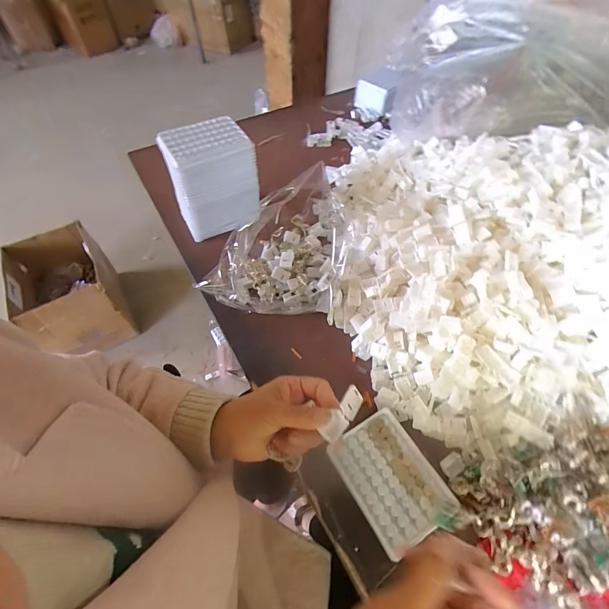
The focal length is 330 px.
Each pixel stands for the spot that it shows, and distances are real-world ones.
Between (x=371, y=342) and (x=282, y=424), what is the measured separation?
19.8cm

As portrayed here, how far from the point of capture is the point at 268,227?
633 millimetres

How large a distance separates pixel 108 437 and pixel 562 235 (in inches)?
21.57

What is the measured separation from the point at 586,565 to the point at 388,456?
0.690ft

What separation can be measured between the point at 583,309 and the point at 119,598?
1.740 ft

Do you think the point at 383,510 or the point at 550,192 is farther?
the point at 550,192

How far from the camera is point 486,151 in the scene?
0.525 m

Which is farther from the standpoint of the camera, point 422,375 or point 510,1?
point 510,1

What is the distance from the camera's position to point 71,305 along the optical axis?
1050 millimetres

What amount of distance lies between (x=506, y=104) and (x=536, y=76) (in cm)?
5.0

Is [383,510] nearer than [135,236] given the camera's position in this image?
Yes

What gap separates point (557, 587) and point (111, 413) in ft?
1.505

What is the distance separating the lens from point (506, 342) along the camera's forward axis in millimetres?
420

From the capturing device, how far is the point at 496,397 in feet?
1.346

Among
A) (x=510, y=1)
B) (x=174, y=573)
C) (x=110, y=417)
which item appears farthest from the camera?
(x=510, y=1)

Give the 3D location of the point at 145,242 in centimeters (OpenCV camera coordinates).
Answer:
(-90.9, -35.7, 189.8)

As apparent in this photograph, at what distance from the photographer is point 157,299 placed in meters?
1.384

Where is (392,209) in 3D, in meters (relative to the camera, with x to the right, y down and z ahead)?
(0.144, -0.157, 0.546)

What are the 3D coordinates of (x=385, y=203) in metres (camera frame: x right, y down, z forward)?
(0.138, -0.173, 0.567)

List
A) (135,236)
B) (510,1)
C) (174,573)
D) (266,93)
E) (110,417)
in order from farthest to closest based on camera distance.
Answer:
(135,236) → (266,93) → (510,1) → (110,417) → (174,573)

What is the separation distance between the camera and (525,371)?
0.404 metres

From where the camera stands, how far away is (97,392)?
283 mm

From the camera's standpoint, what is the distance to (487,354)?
41.2 centimetres
